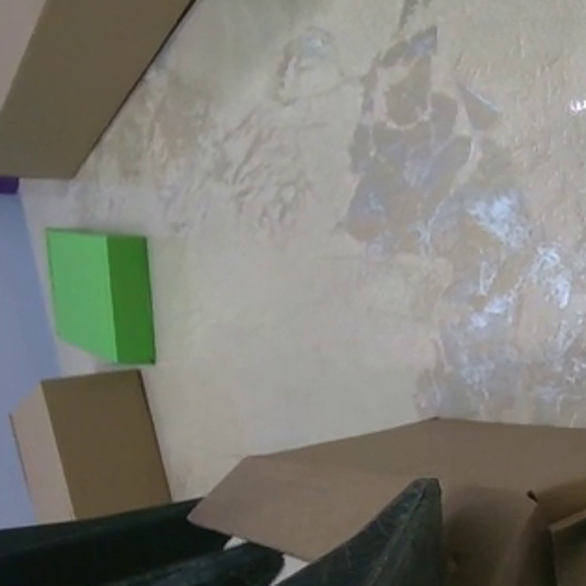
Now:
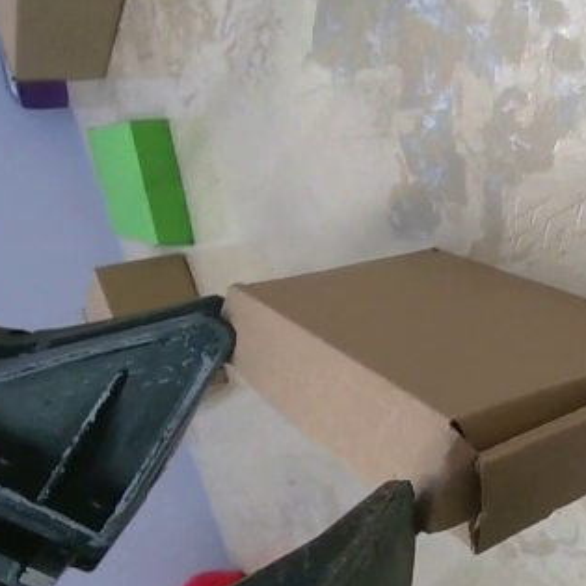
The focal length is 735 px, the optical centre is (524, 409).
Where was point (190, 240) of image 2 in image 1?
[151, 360]
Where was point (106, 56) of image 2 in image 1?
[80, 161]
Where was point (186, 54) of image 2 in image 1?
[185, 185]
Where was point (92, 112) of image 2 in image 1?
[47, 206]
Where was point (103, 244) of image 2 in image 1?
[34, 338]
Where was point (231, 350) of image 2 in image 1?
moved
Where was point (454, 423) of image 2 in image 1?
moved
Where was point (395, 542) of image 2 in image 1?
on the gripper
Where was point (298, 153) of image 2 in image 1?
[309, 310]
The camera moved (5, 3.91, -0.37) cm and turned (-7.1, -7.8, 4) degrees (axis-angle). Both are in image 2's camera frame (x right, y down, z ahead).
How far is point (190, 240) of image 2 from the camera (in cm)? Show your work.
Match in image 1: (151, 360)
Lens distortion: small
With the camera's turn undone = (151, 360) rotated by (7.1, 7.8, -4) degrees = (260, 295)
Shift in x = 260 - 190 = 70 px
Pixels from centre = 260 - 524 = -264 px
Depth = (focal length * move right - pixels from centre * move ahead) / shift = (735 * 5 - (-264) * (-0.37)) / 70 = (3675 - 97.68) / 70 = 3577.32 / 70 = 51.1 cm
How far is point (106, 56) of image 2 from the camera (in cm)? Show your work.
Match in image 1: (80, 161)
Lens distortion: too large to triangulate
Depth by eye: about 54.0 cm
